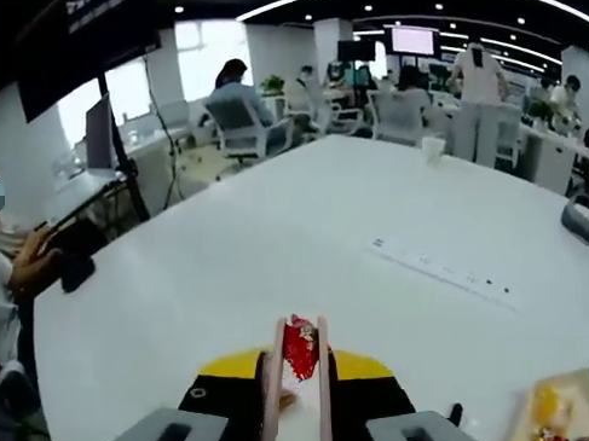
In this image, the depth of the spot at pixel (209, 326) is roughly 0.162 metres.
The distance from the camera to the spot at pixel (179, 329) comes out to 0.157 metres.
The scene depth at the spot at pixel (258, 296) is 0.181 metres.
